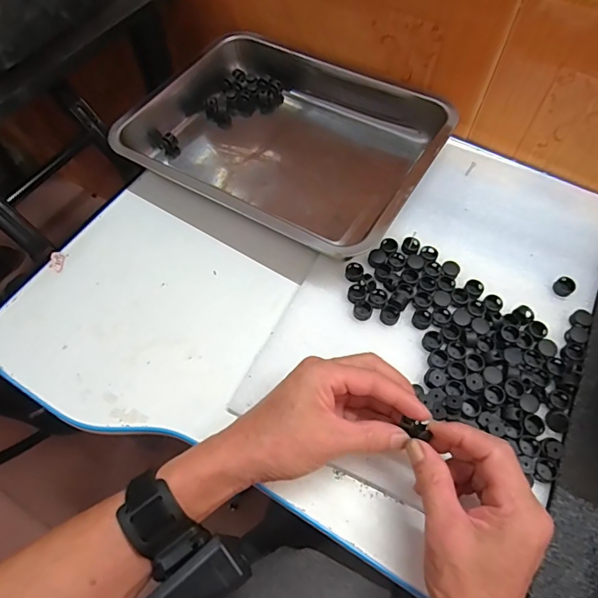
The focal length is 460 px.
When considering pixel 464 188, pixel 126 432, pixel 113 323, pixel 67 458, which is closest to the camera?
pixel 126 432

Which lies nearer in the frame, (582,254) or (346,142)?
(582,254)

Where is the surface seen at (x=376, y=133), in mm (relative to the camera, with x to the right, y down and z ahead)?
(90, -193, 539)

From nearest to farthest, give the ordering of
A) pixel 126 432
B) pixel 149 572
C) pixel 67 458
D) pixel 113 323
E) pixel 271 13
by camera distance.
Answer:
pixel 149 572, pixel 126 432, pixel 113 323, pixel 271 13, pixel 67 458

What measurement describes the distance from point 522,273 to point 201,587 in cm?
37.8

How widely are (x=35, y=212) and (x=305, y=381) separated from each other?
4.051ft

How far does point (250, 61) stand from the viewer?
584mm

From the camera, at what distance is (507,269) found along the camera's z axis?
1.470ft

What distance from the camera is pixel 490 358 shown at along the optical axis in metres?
0.392

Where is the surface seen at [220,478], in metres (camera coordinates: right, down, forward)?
(-0.053, 0.121, 0.311)

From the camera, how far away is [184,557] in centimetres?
30.1

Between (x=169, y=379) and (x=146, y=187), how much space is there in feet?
0.751

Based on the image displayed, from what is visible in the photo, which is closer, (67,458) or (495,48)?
(495,48)

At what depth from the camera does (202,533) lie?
1.020ft

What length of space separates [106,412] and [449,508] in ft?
0.909

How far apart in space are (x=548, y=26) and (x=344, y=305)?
313 mm

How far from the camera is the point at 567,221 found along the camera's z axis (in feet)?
1.569

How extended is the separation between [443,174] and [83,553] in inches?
18.36

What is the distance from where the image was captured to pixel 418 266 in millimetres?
441

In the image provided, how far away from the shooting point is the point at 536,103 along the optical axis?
1.553 ft

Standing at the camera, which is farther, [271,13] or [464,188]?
[271,13]

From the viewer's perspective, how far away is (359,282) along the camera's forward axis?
17.02 inches

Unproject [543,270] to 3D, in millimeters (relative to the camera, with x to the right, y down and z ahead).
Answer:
(237, -28, 449)
